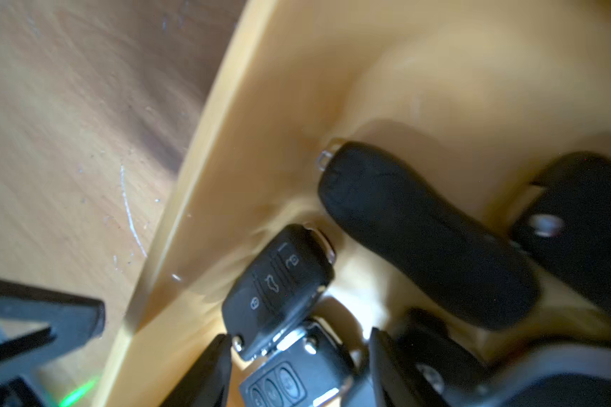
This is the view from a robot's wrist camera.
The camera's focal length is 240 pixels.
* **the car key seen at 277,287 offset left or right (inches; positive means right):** -0.3
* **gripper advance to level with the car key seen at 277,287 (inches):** 0.6
